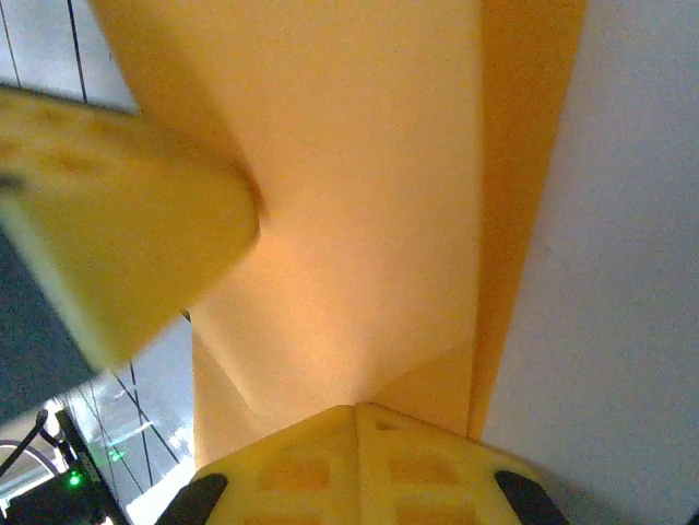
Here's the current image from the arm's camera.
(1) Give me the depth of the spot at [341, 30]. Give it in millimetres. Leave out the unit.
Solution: 65
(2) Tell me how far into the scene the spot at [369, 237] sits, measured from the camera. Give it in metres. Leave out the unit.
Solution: 0.07
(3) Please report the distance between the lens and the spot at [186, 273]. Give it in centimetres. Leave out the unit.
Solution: 8
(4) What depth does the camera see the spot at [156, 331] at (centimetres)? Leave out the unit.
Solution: 8
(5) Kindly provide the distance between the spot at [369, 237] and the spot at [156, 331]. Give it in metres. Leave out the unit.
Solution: 0.04
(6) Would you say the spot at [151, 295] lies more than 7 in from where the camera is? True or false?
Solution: False.
